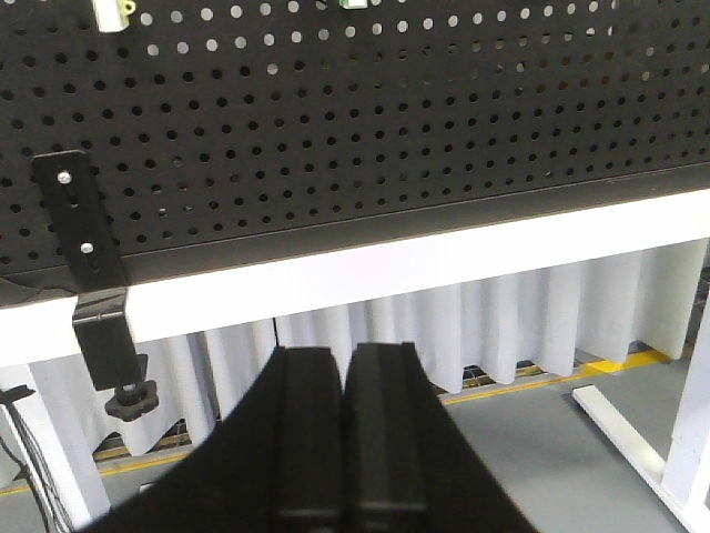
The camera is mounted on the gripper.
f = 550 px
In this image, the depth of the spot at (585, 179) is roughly 403 mm.
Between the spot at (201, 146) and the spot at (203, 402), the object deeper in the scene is the spot at (203, 402).
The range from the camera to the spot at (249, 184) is 347 mm.
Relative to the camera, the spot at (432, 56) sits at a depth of 336 mm.
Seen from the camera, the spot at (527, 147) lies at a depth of 379 mm.
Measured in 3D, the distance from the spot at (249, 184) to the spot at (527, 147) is 192 mm.
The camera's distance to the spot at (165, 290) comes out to 361 mm.
